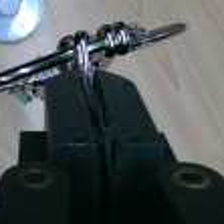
is the surface at (x=63, y=23) more distant from the lens than the surface at (x=77, y=156)
A) No
B) Yes
B
is the surface at (x=109, y=136) more distant from the lens than the surface at (x=192, y=43)
A) Yes
B) No
B
is the surface at (x=140, y=210) more distant from the lens than the surface at (x=7, y=146)
A) Yes
B) No
B
please estimate depth for the surface at (x=100, y=156)
A) 0.14 m
B) 0.23 m
C) 0.09 m
D) 0.38 m
C
For the log: distance between the surface at (x=100, y=156) and the surface at (x=7, y=146)?
A) 0.17 m
B) 0.28 m
B
Roughly how far is the surface at (x=77, y=156) from the surface at (x=192, y=43) in the actual scene?
A) 0.33 m
B) 0.23 m
C) 0.48 m
A
Distance of the surface at (x=140, y=210) relative to the surface at (x=63, y=23)?
A) 0.17 m
B) 0.30 m
B
